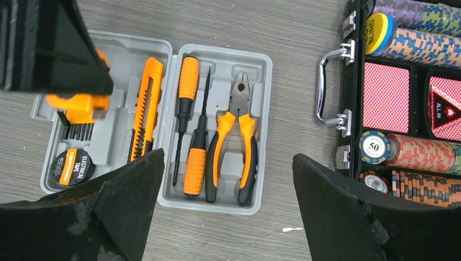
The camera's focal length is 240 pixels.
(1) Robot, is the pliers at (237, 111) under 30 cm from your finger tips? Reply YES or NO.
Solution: YES.
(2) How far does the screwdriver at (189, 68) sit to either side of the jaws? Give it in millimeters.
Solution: Left: 50 mm.
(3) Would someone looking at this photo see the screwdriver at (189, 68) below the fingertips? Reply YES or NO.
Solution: NO.
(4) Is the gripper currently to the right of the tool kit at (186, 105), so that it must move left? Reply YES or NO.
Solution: YES.
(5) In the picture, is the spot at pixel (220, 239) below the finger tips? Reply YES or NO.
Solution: YES.
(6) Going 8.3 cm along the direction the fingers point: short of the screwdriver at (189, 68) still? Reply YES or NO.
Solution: YES.
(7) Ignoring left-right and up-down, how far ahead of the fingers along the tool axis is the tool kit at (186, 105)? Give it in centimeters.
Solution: Around 12.5 cm.
